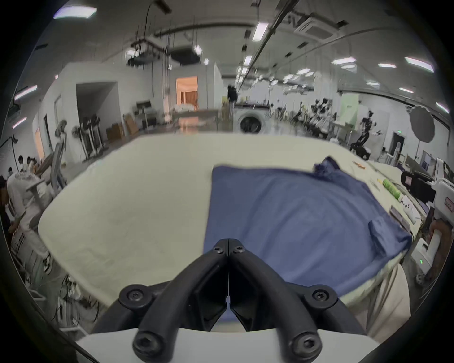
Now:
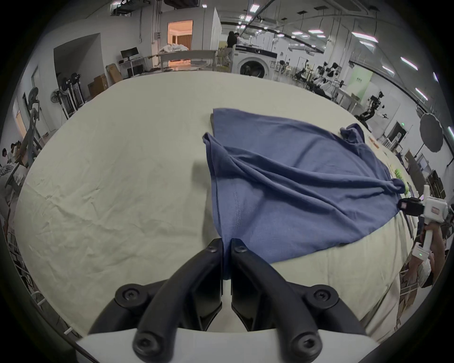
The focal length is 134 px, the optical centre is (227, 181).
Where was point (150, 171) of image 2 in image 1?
[176, 205]
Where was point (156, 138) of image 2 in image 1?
[178, 187]
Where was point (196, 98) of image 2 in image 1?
[202, 159]
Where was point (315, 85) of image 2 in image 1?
[312, 124]
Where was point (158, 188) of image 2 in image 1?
[180, 213]
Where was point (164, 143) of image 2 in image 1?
[183, 190]
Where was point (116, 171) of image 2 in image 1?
[153, 203]
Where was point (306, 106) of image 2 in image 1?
[288, 153]
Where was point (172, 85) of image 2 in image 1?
[185, 147]
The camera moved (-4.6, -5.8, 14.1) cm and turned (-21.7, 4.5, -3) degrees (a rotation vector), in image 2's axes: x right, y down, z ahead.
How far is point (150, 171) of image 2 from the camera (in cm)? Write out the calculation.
Same point in image 1: (176, 205)
Lens distortion: too large to triangulate
Depth by eye ≈ 18.5 cm
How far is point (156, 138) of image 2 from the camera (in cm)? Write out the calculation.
Same point in image 1: (178, 187)
Lens distortion: too large to triangulate
Depth by eye ≈ 22.9 cm
